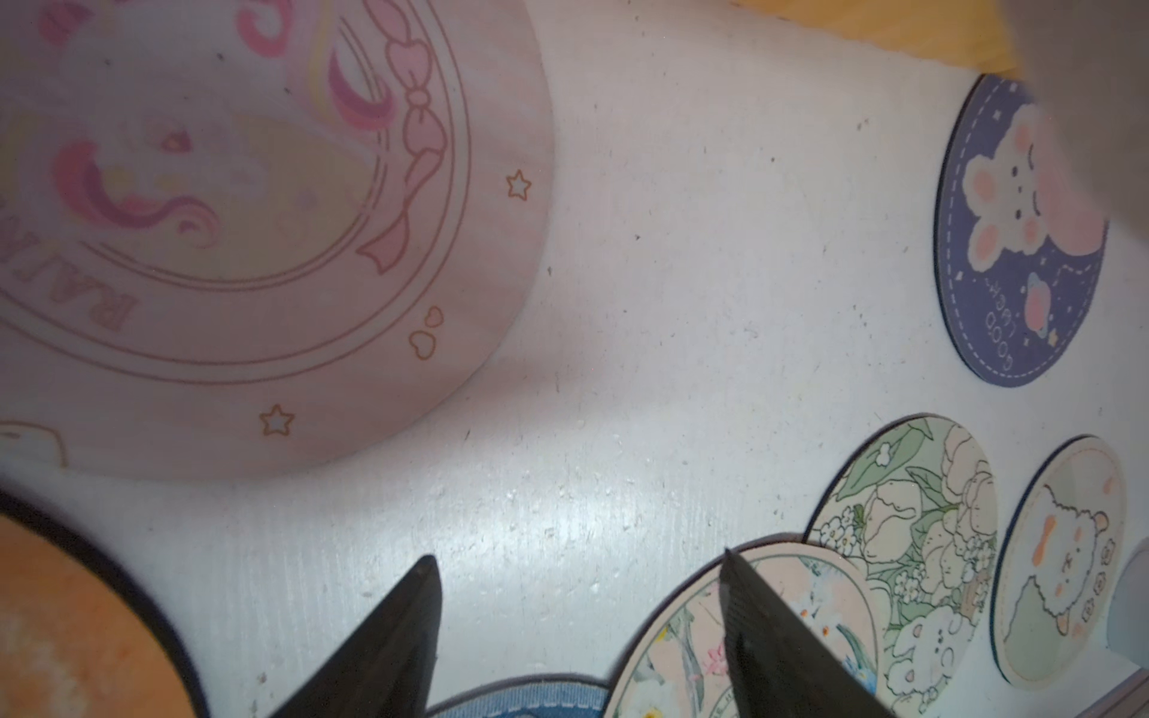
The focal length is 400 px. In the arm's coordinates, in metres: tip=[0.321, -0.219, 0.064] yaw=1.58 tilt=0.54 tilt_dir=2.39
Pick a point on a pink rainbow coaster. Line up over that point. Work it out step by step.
Pink rainbow coaster: pixel (277, 170)
Spot straight below the gripper: (520, 496)
Error right in the image: about -0.064 m
Error up in the image: about 0.095 m
Image right, in the arm's axes = (cos(yaw), sin(yaw)) = (cos(1.58), sin(1.58)) = (-0.009, 1.000)
Image up, in the arm's axes = (-sin(yaw), cos(yaw)) = (-1.000, -0.009)
Move = error right * image right + error up * image up = -0.064 * (-0.009, 1.000) + 0.095 * (-1.000, -0.009) = (-0.094, -0.065) m
Target = tip + move = (0.321, -0.219) + (-0.094, -0.065) = (0.227, -0.284) m
Distance to move = sqrt((-0.094)^2 + (-0.065)^2) = 0.114 m
Lined up before the move (within 0.02 m)? 0.114 >= 0.02, so no
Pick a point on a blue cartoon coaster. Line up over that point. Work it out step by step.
Blue cartoon coaster: pixel (1019, 233)
Spot straight below the gripper: (520, 496)
Error right in the image: about 0.293 m
Error up in the image: about 0.101 m
Image right, in the arm's axes = (cos(yaw), sin(yaw)) = (cos(1.58), sin(1.58)) = (-0.009, 1.000)
Image up, in the arm's axes = (-sin(yaw), cos(yaw)) = (-1.000, -0.009)
Move = error right * image right + error up * image up = 0.293 * (-0.009, 1.000) + 0.101 * (-1.000, -0.009) = (-0.104, 0.292) m
Target = tip + move = (0.321, -0.219) + (-0.104, 0.292) = (0.217, 0.073) m
Distance to move = sqrt((-0.104)^2 + 0.292^2) = 0.310 m
Lined up before the move (within 0.02 m)? 0.310 >= 0.02, so no
